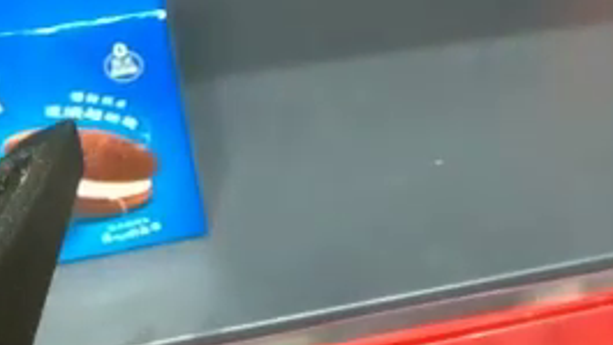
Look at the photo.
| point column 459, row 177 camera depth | 10.6in |
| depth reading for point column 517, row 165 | 10.7in |
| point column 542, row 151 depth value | 10.9in |
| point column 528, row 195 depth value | 10.3in |
